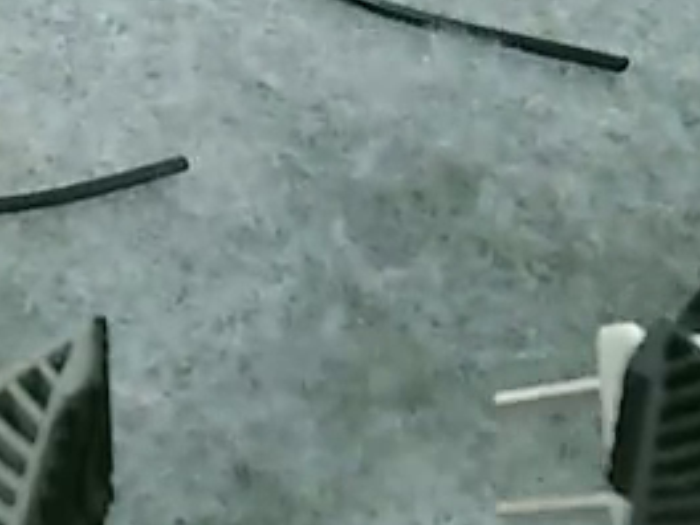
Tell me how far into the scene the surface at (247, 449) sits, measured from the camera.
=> ~22.1 centimetres
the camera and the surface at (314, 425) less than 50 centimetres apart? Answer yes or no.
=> yes
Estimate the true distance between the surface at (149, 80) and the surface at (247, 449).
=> ~8.8 centimetres
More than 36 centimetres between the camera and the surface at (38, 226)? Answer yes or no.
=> no
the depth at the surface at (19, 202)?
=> ~22.8 centimetres
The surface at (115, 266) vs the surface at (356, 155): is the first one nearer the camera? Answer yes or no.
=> yes
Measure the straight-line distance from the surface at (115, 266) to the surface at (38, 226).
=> ~1.7 centimetres
